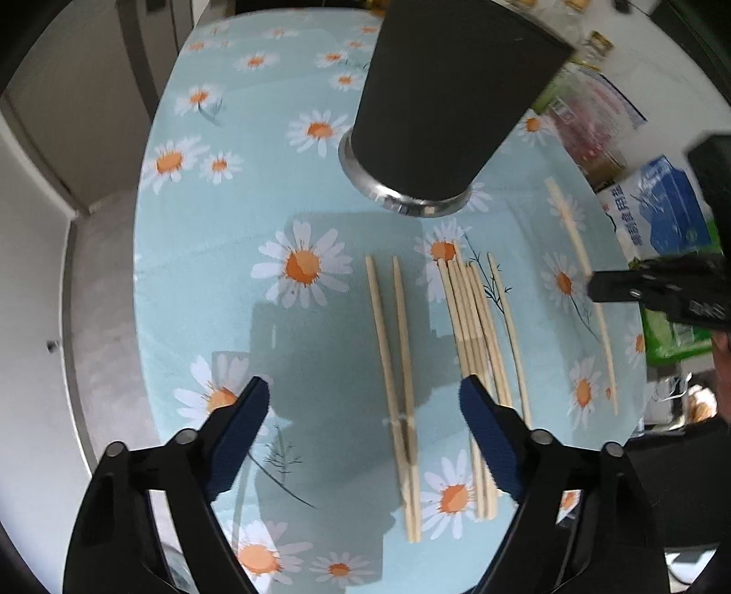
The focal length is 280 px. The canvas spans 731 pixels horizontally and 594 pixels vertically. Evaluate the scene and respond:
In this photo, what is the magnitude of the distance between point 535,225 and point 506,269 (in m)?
0.076

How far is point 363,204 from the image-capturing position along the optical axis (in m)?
0.196

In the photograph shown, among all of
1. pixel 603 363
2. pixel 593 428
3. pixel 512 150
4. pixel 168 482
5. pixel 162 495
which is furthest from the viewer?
pixel 512 150

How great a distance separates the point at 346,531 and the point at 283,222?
0.675 ft

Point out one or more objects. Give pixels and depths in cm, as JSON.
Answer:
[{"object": "tall black utensil holder", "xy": [439, 105], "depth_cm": 11.8}, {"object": "daisy-print table", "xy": [274, 192], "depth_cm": 18.5}]

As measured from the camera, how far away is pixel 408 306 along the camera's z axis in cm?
18.1

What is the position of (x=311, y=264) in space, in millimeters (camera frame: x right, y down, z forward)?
(-36, -26, 175)

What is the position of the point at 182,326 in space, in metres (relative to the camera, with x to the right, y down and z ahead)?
(-0.115, 0.013, 0.147)

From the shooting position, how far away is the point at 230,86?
0.212 m

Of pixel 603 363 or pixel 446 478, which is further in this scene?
pixel 603 363

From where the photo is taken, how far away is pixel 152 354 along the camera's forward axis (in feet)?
0.449

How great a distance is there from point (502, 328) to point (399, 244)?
0.321 ft

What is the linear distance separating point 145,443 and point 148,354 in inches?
2.35

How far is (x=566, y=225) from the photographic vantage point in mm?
248

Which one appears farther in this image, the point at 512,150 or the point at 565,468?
the point at 512,150

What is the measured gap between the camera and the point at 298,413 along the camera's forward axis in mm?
150

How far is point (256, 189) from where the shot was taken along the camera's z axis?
0.599 ft

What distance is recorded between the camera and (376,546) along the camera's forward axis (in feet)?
0.435
